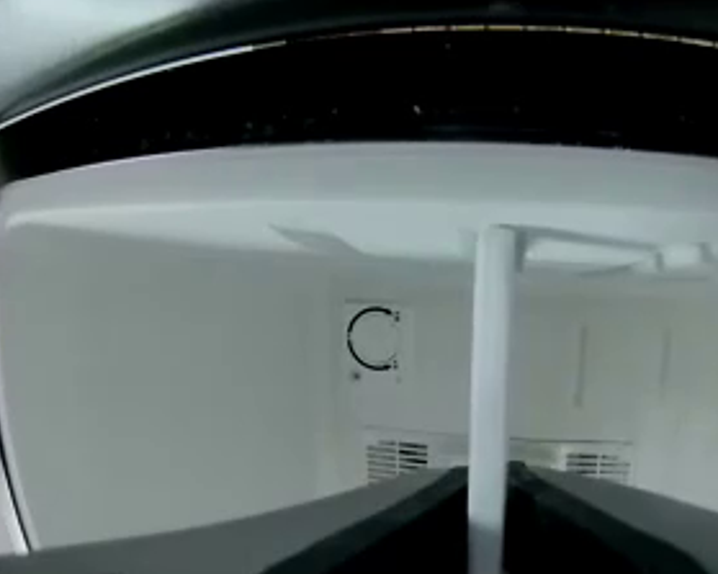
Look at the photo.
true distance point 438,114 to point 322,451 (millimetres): 289
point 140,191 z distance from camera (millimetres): 81
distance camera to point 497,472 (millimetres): 80
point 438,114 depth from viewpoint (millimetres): 57
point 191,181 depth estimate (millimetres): 74
